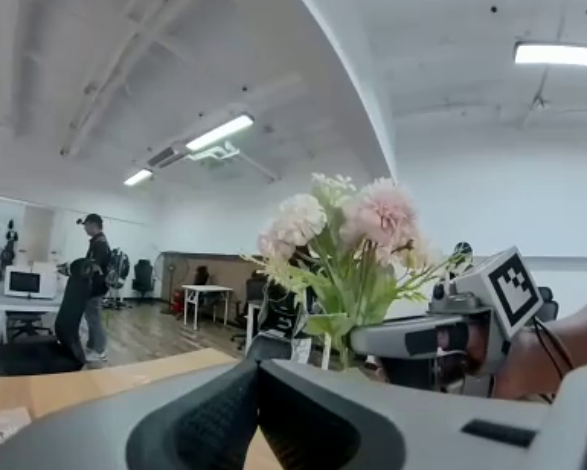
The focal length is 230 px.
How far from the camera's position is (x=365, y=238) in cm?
19.3

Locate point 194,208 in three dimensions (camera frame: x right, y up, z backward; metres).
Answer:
(-2.237, 0.638, -4.909)

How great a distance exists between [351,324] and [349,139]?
64.39 inches

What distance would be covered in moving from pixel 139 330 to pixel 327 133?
13.938 feet

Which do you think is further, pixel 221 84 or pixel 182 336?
pixel 182 336

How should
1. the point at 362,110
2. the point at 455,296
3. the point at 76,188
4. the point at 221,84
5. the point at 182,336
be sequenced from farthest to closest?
the point at 76,188 → the point at 182,336 → the point at 221,84 → the point at 362,110 → the point at 455,296

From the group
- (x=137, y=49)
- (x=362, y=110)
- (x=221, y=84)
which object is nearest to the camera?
(x=362, y=110)

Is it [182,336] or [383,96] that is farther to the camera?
[182,336]

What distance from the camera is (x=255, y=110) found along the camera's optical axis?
9.810ft

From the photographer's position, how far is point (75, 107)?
238.6 centimetres

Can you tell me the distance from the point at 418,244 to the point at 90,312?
284.5 centimetres

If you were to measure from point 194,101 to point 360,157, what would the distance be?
7.938 feet

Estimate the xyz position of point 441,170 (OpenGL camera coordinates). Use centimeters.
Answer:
(187.4, 81.9, -271.1)

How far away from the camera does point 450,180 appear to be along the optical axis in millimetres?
2650

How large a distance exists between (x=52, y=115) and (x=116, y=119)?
4.097 ft

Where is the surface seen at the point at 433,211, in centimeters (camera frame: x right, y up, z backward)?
(173.3, 30.2, -271.4)

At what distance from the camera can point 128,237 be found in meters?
4.89

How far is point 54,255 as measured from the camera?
12.234 feet

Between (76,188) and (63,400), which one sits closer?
(63,400)

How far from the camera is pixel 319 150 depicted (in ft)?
12.47

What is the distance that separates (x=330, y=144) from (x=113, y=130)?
377.0 centimetres

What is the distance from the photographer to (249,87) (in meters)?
2.58

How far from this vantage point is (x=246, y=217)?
165.53 inches
